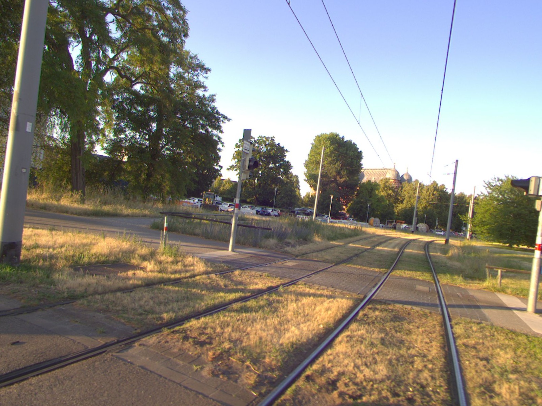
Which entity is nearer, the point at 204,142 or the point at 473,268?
the point at 473,268

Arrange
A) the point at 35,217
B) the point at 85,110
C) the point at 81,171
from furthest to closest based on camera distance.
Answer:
the point at 81,171
the point at 85,110
the point at 35,217

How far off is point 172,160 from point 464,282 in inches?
925

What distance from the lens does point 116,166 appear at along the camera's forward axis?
27818 millimetres

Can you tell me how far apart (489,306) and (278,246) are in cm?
764

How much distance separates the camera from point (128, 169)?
29.1 m

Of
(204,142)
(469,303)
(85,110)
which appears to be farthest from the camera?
(204,142)

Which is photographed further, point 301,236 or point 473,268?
point 301,236

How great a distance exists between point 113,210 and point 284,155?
5913 cm

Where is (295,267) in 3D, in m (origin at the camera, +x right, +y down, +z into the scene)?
(0.67, 1.74, 9.21)

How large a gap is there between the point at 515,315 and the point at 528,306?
5.53 ft

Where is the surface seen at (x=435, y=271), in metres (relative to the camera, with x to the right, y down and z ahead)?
(6.37, 2.57, 12.70)

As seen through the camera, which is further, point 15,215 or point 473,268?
point 473,268

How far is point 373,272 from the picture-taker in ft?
34.0

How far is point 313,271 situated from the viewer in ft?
29.6

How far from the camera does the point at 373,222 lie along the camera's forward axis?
228 feet

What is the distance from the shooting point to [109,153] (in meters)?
27.6

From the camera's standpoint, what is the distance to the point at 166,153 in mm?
27266

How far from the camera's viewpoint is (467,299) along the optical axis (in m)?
7.88

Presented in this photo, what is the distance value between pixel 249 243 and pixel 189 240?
2261 millimetres

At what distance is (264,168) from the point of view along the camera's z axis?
2892 inches

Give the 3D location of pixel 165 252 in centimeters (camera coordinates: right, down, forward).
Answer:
(-258, 116, 822)

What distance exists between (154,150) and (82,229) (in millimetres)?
14846
